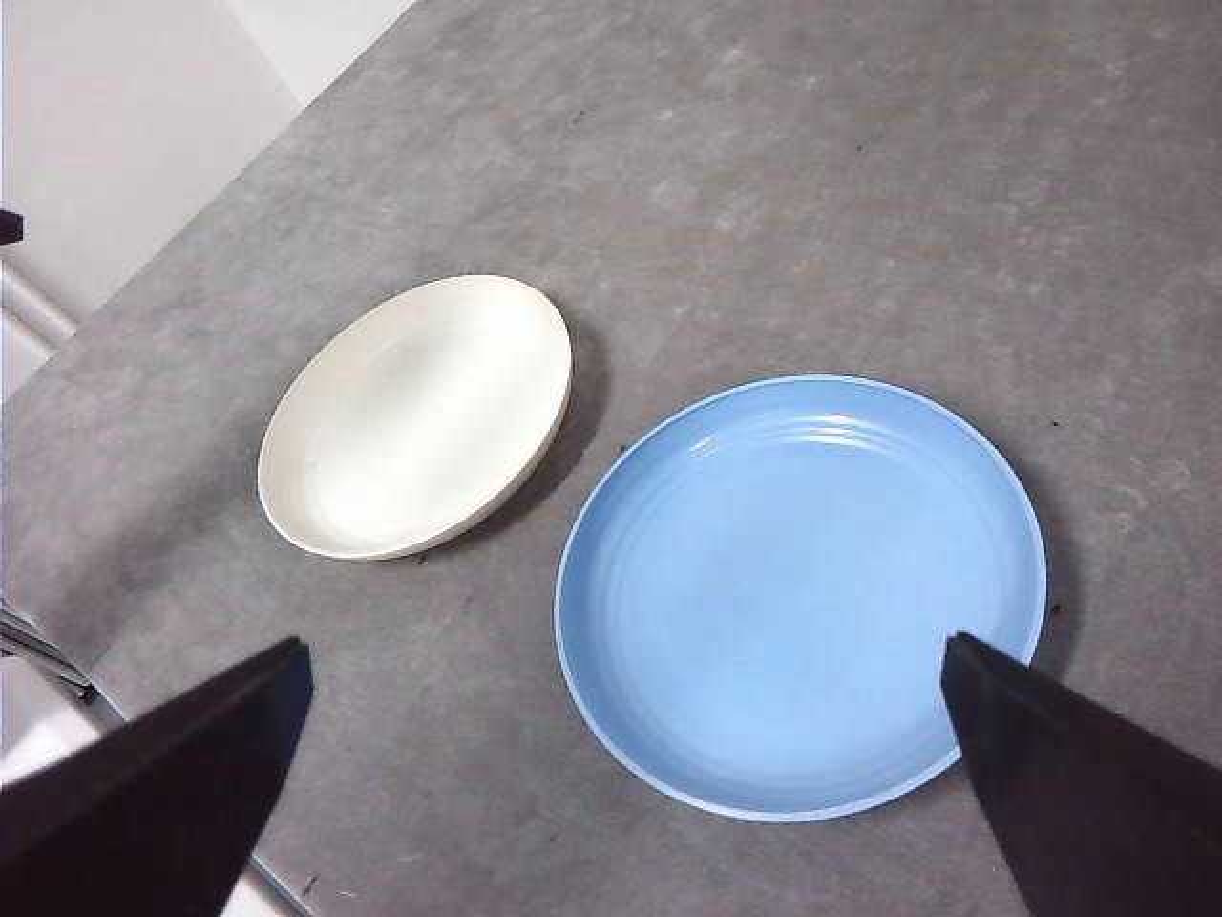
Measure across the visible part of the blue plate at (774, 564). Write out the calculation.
Real size ≈ 19.4 cm
Edges: (657, 787), (935, 406)
Size in pixels = √((935 − 657)² + (787 − 406)²) = 472 px
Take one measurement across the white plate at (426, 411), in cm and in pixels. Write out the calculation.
Real size ≈ 19.6 cm
Edges: (294, 544), (541, 296)
Size in pixels = √((541 − 294)² + (544 − 296)²) = 350 px
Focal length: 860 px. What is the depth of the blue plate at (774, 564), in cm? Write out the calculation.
Depth = focal length × real size / size in pixels = 860 × 19.4 / 472 = 35.3 cm
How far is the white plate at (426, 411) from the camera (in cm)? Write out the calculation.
Depth = focal length × real size / size in pixels = 860 × 19.6 / 350 = 48.2 cm
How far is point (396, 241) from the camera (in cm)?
64.4
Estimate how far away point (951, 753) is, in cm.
29.9
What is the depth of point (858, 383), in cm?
38.9
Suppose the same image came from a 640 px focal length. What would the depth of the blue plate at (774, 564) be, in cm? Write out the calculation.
Depth = focal length × real size / size in pixels = 640 × 19.4 / 472 = 26.3 cm
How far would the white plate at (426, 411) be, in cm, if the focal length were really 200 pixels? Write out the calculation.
Depth = focal length × real size / size in pixels = 200 × 19.6 / 350 = 11.2 cm
